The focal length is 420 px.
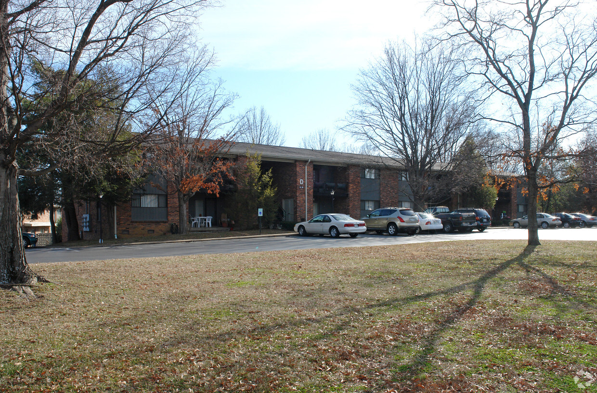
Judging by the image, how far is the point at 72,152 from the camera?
748 centimetres

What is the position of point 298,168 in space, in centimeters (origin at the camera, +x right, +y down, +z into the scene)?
(2, -208, 3139)

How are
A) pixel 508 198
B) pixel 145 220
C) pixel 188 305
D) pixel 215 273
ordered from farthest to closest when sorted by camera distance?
pixel 508 198 > pixel 145 220 > pixel 215 273 > pixel 188 305

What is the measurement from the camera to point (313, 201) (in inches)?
1389

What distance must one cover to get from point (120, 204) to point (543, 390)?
1007 inches

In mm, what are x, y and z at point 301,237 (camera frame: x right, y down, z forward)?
(150, 2324, 23609)

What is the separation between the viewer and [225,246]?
57.0 feet

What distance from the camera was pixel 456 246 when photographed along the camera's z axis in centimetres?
1470

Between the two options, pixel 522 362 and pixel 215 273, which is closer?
pixel 522 362

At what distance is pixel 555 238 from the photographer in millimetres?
19422

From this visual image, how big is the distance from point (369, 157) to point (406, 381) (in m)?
32.6

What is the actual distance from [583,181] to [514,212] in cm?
3622

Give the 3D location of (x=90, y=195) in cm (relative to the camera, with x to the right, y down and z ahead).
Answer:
(-1169, -4, 2353)

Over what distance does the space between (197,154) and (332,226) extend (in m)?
8.69

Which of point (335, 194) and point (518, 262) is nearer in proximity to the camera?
point (518, 262)

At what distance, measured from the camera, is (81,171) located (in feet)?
48.0

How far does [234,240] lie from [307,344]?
56.9 ft

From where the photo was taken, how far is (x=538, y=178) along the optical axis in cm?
1312

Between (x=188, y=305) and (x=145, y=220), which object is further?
(x=145, y=220)

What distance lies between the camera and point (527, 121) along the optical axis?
13406 mm

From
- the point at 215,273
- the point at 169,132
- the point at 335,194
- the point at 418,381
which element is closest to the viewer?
the point at 418,381

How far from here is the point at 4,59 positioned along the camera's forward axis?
23.7 ft

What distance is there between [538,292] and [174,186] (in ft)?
75.0
